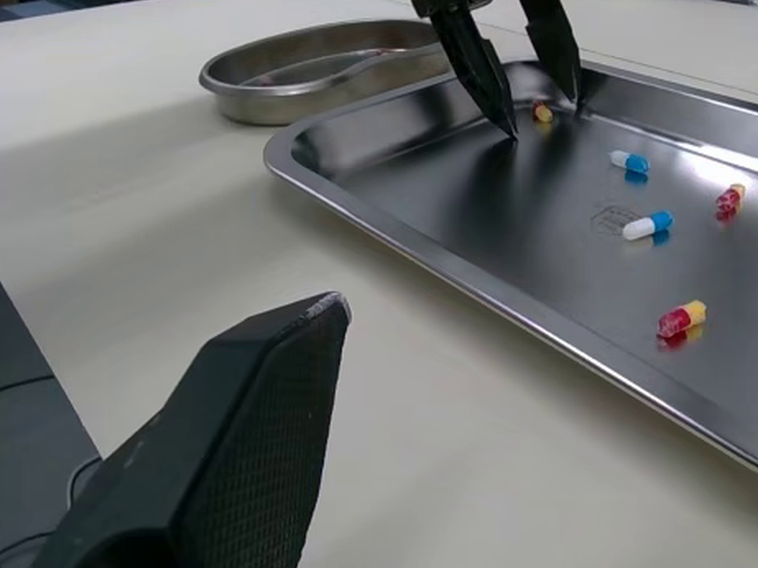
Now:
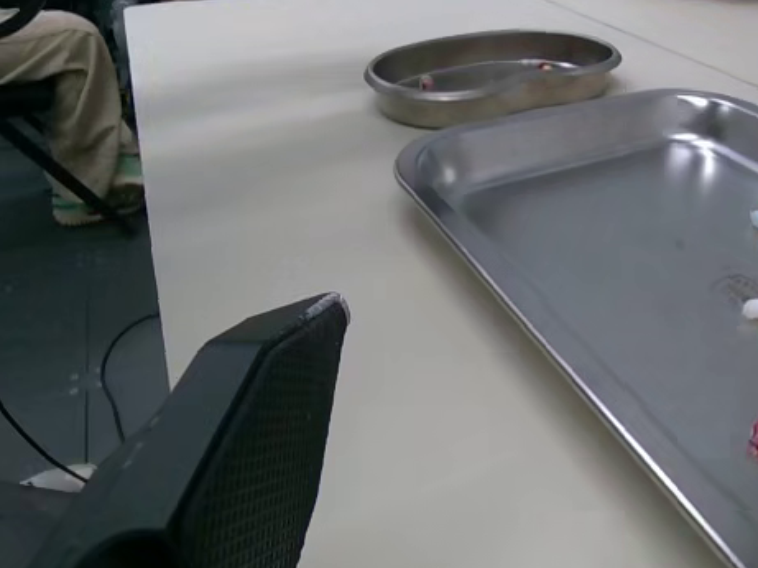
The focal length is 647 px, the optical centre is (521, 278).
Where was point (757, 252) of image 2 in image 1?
[622, 186]
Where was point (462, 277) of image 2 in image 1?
[362, 252]
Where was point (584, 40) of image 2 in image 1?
[415, 24]
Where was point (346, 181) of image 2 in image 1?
[210, 187]
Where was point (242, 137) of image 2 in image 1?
[74, 162]
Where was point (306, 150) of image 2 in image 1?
[155, 164]
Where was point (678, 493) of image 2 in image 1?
[620, 376]
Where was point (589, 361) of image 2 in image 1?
[512, 291]
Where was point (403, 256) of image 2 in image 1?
[295, 244]
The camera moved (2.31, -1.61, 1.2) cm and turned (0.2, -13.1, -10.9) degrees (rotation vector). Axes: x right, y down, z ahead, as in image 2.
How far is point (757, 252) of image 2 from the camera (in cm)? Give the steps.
In image 1: (622, 186)
Lens distortion: small
Without the rotation = (622, 186) rotated by (-0.2, 13.1, 10.9) degrees = (798, 219)
Shift in x = 798 - 757 = 41 px
Pixels from centre = 798 - 521 = 277 px
Depth = (focal length * move right - pixels from centre * move ahead) / shift = (647 * 2.31 - 277 * 1.2) / 41 = (1494.57 - 332.4) / 41 = 1162.17 / 41 = 28.3 cm
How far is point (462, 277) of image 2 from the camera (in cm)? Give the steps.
In image 1: (362, 252)
Lens distortion: small
Without the rotation = (362, 252) rotated by (-0.2, 13.1, 10.9) degrees = (519, 240)
Shift in x = 519 - 462 = 57 px
Pixels from centre = 519 - 521 = -2 px
Depth = (focal length * move right - pixels from centre * move ahead) / shift = (647 * 2.31 - (-2) * 1.2) / 57 = (1494.57 - (-2.4)) / 57 = 1496.97 / 57 = 26.3 cm
